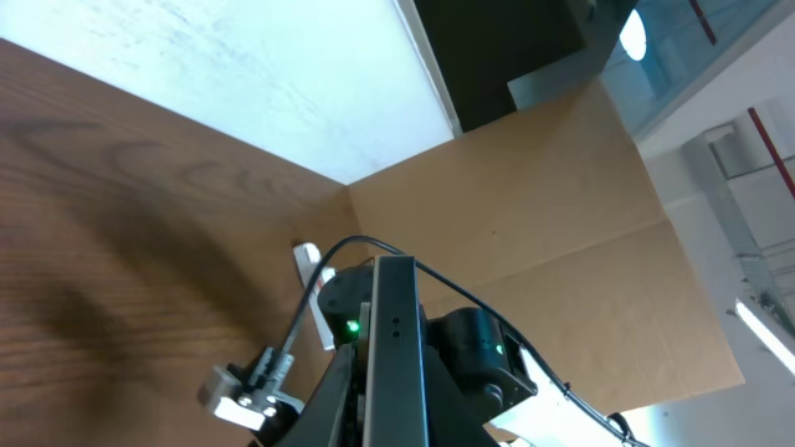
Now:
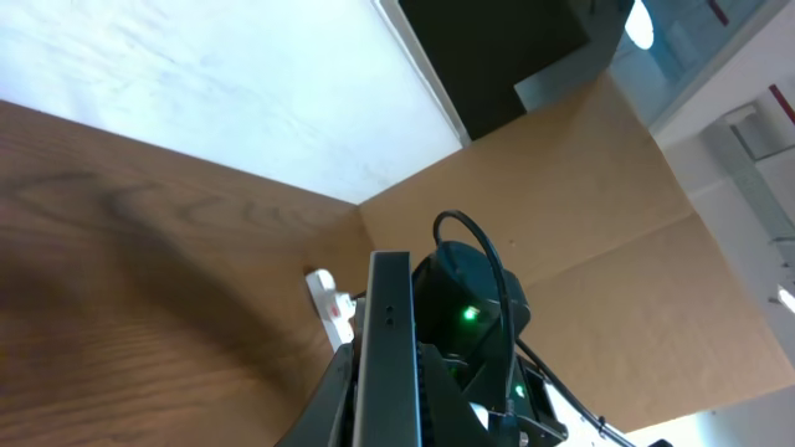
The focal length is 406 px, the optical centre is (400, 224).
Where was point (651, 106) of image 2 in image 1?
[637, 116]
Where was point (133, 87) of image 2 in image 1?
[144, 44]
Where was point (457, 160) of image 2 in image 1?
[448, 150]
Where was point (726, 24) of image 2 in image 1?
[714, 43]
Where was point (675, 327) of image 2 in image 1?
[639, 325]
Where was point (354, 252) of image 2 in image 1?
[341, 231]
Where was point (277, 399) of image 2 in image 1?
hidden
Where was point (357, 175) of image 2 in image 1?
[349, 156]
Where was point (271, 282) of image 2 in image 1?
[261, 250]
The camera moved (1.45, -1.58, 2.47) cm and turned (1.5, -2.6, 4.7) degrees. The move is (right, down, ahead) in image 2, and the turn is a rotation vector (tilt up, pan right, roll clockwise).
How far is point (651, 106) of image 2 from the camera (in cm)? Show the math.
Same point in image 1: (637, 116)
Lens distortion: small
Without the rotation = (637, 116) rotated by (-1.5, 2.6, -4.7) degrees = (651, 104)
Disparity in y = 104 − 106 = -2 px, too small to triangulate
Depth by eye ≈ 269.3 cm
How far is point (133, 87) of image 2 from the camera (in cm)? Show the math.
Same point in image 1: (144, 44)
Lens distortion: small
Without the rotation = (144, 44) rotated by (-1.5, 2.6, -4.7) degrees = (159, 81)
Disparity in x = 159 − 133 = 26 px
Pixels from centre = 159 − 400 = -241 px
Depth = (focal length × move right − pixels from centre × move ahead) ÷ disparity = (406 × 1.45 − (-241) × 2.47) ÷ 26 = (588.7 − (-595.27)) ÷ 26 = 1183.97 ÷ 26 = 45.5 cm
